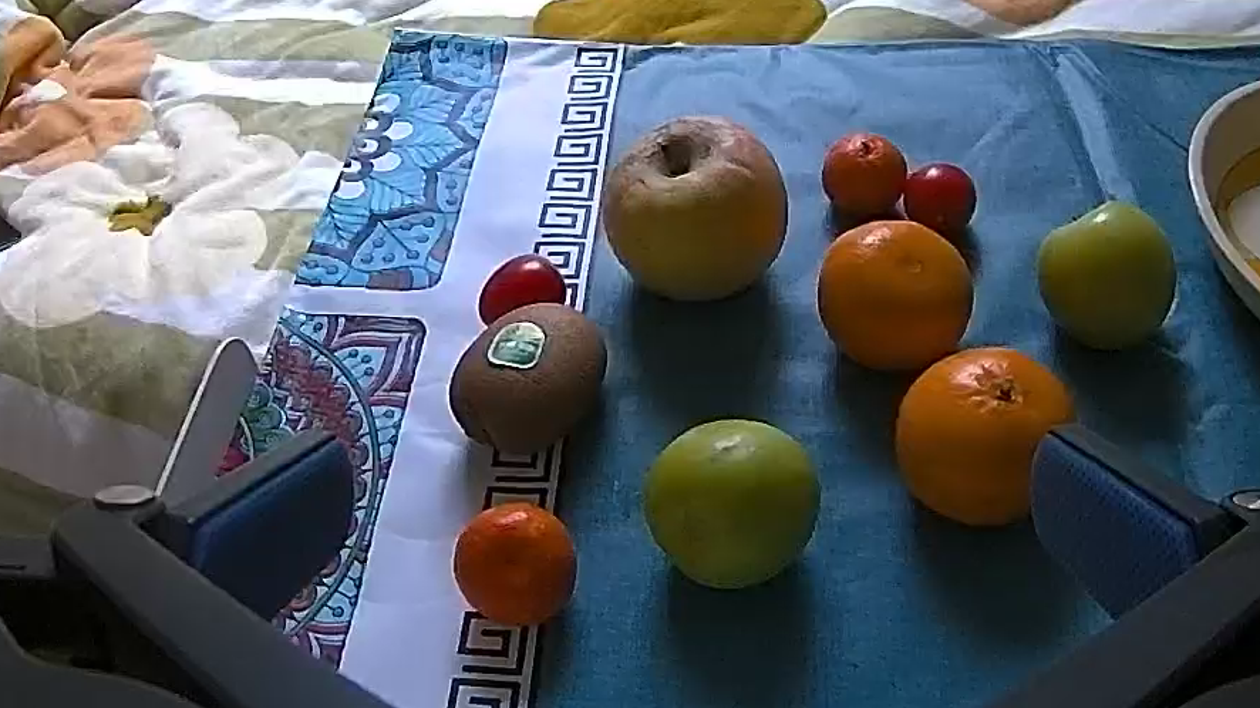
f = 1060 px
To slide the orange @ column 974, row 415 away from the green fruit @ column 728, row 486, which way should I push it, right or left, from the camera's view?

Right.

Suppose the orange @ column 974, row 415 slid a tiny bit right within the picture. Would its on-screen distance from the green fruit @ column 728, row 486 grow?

Yes.

